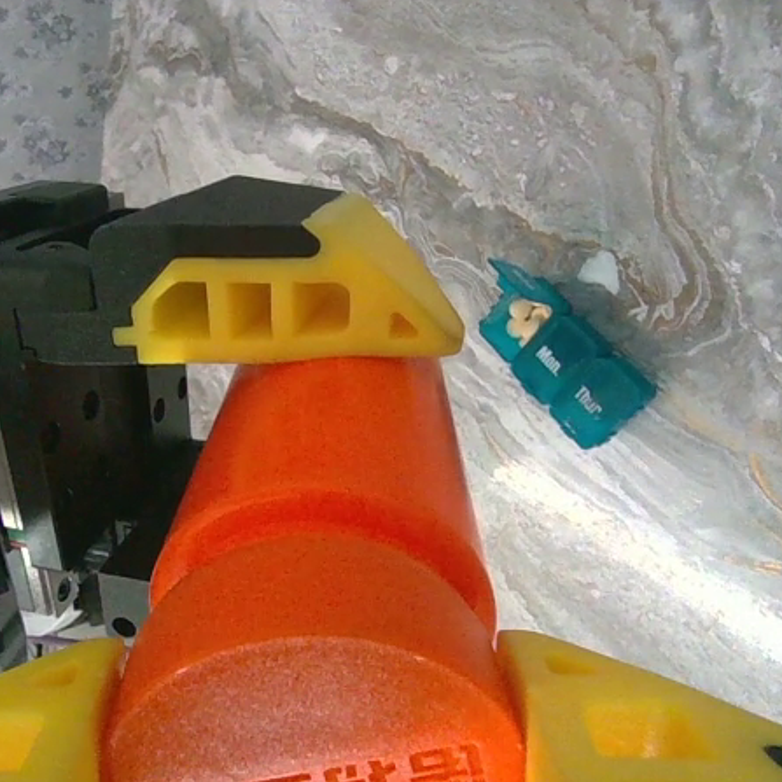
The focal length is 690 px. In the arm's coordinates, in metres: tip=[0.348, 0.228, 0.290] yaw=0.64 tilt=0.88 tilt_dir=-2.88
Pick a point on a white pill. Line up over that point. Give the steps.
White pill: pixel (527, 321)
Going straight down, the gripper lands at: (307, 674)
Gap right in the image ≈ -0.114 m, ignoring height (the point only appears right of the landing spot because of the viewpoint)
Gap up in the image ≈ 0.041 m
Image right, in the arm's axes = (cos(yaw), sin(yaw)) = (cos(0.64), sin(0.64)) = (0.802, 0.597)
Image up, in the arm's axes = (-sin(yaw), cos(yaw)) = (-0.597, 0.802)
Move = gap right × image right + gap up × image up = -0.114 × (0.802, 0.597) + 0.041 × (-0.597, 0.802) = (-0.116, -0.035) m
Target = tip + move = (0.348, 0.228) + (-0.116, -0.035) = (0.232, 0.193) m
Distance to move = √((-0.116)² + (-0.035)²) = 0.121 m
Lined up before the move (within 0.02 m)? 0.121 ≥ 0.02, so no
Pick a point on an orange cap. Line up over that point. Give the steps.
Orange cap: pixel (315, 730)
Going straight down, the gripper lands at: (307, 674)
Gap right in the image ≈ 0.016 m
Gap up in the image ≈ 0.005 m, ignoring height (the point only appears below the landing spot because of the viewpoint)
Image right, in the arm's axes = (cos(yaw), sin(yaw)) = (cos(0.64), sin(0.64)) = (0.802, 0.597)
Image up, in the arm's axes = (-sin(yaw), cos(yaw)) = (-0.597, 0.802)
Move = gap right × image right + gap up × image up = 0.016 × (0.802, 0.597) + 0.005 × (-0.597, 0.802) = (0.010, 0.014) m
Target = tip + move = (0.348, 0.228) + (0.010, 0.014) = (0.358, 0.242) m
Distance to move = √(0.010² + 0.014²) = 0.017 m
Lined up before the move (within 0.02 m)? 0.017 < 0.02, so yes
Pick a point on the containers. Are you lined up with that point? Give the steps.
Containers: pixel (574, 359)
Going straight down, the gripper lands at: (307, 674)
Gap right in the image ≈ -0.088 m, ignoring height (the point only appears right of the landing spot because of the viewpoint)
Gap up in the image ≈ 0.023 m
Image right, in the arm's axes = (cos(yaw), sin(yaw)) = (cos(0.64), sin(0.64)) = (0.802, 0.597)
Image up, in the arm's axes = (-sin(yaw), cos(yaw)) = (-0.597, 0.802)
Move = gap right × image right + gap up × image up = -0.088 × (0.802, 0.597) + 0.023 × (-0.597, 0.802) = (-0.084, -0.034) m
Target = tip + move = (0.348, 0.228) + (-0.084, -0.034) = (0.264, 0.194) m
Distance to move = √((-0.084)² + (-0.034)²) = 0.091 m
Lined up (within 0.02 m)? 0.091 ≥ 0.02, so no
